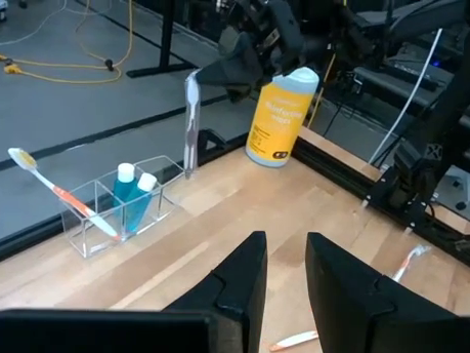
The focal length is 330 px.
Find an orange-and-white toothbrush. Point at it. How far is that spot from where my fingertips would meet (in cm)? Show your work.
Where the fingertips would meet: pixel (284, 246), depth ~ 11.0 cm
Orange-and-white toothbrush: pixel (19, 155), depth ~ 38.9 cm
Forward = object depth - fingertip depth = 38.9 - 11.0 = 27.9 cm
Right of the fingertips ~ -28.7 cm
Down from the fingertips ~ -5.8 cm
Distance = sqrt(forward**2 + right**2 + down**2) = sqrt(27.9**2 + (-28.7)**2 + (-5.8)**2) = 40.4 cm
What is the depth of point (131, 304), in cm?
43.4
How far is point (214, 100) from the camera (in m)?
2.947
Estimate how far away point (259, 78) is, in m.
0.414
